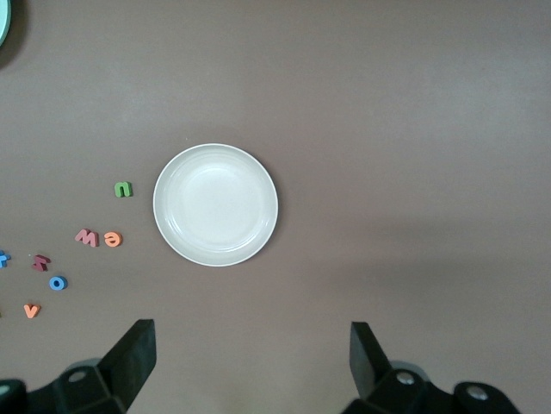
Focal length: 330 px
Operator: So how far is the surface at (431, 287) from the beige plate at (215, 204), in metres? Answer in a sentence.
Robot: The distance is about 0.402 metres.
Operator: So how far is the surface at (436, 257) from the surface at (333, 94), in metres? Answer in a sentence.
Robot: The distance is about 0.327 metres.
Operator: So how far is the surface at (428, 356) from the surface at (347, 107), in metres? Answer in a sentence.
Robot: The distance is about 0.469 metres.
Operator: So how far is the surface at (27, 212) from the surface at (368, 17), in metres? Answer in a sentence.
Robot: The distance is about 0.638 metres.
Operator: How far does the beige plate at (215, 204) lie from the point of view of this shot, in metres? Tell me briefly.
Robot: 0.553 metres or so.
Operator: The surface at (347, 107): more than 0.95 metres from the lens or not?
Robot: no
Operator: Find the depth of the surface at (368, 17). Use metres. Answer in a sentence.
Robot: Its depth is about 0.505 metres.
